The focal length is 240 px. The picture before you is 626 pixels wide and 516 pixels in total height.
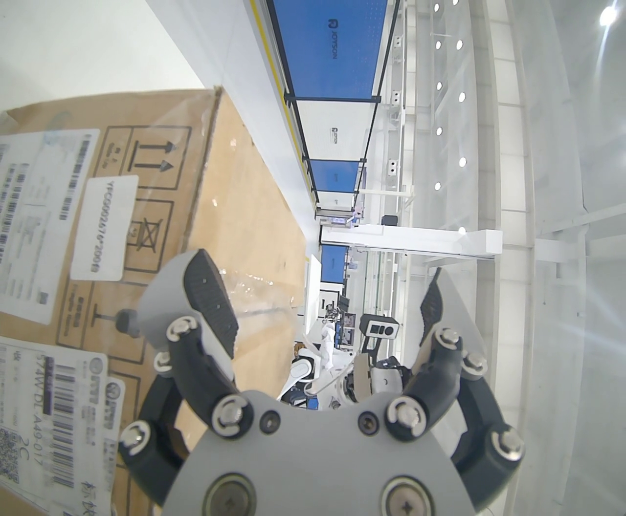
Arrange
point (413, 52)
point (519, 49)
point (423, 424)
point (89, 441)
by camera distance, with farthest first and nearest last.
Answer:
1. point (413, 52)
2. point (519, 49)
3. point (89, 441)
4. point (423, 424)

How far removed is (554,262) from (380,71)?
4.216m

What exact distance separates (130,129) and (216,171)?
0.158ft

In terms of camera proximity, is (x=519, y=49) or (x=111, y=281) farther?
(x=519, y=49)

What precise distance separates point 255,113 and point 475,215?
16.061 ft

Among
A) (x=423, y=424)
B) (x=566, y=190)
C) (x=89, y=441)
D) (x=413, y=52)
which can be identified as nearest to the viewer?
(x=423, y=424)

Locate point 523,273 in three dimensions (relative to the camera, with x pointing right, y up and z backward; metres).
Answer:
(3.846, -0.293, -4.266)

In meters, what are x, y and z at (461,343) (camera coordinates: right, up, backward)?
(0.048, -0.029, -0.079)

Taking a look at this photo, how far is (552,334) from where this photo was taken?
3776mm

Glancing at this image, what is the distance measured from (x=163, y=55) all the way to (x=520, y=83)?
660.3 cm

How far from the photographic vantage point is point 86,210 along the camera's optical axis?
10.7 centimetres

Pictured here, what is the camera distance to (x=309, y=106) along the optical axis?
9.577 feet

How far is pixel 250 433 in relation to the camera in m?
0.057

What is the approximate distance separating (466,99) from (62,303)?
7072 millimetres

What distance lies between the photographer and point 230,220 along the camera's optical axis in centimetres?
13.5

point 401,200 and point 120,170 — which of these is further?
point 401,200

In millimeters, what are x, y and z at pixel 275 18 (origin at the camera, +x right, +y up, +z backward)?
(-392, 2111, -1929)

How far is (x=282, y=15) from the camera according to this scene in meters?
1.901

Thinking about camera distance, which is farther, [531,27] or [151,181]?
[531,27]

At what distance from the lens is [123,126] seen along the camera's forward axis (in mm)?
112

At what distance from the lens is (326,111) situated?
297.1 centimetres

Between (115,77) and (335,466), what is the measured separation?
1.088 ft

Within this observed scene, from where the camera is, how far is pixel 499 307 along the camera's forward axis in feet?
14.038
